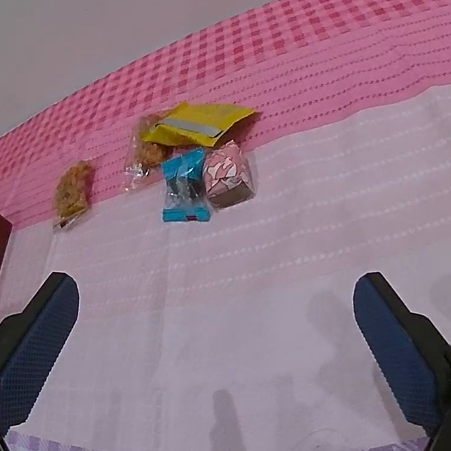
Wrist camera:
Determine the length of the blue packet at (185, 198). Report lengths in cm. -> 5.7
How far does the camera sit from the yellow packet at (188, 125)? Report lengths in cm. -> 33.4
